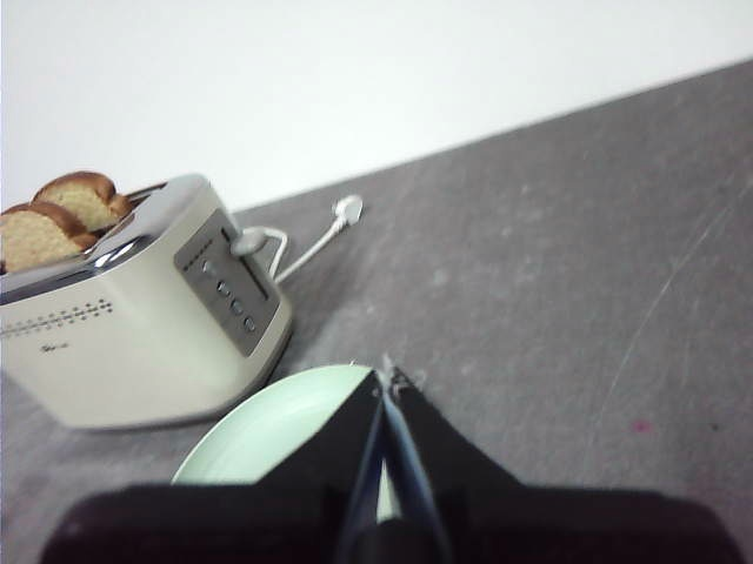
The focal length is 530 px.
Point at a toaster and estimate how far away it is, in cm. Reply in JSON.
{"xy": [153, 328], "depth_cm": 39.8}
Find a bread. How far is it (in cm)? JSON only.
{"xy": [87, 194], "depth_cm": 44.9}
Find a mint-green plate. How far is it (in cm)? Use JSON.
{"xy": [262, 431], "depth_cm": 41.4}
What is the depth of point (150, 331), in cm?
40.0
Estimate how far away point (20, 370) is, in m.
0.459
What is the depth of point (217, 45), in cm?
74.4
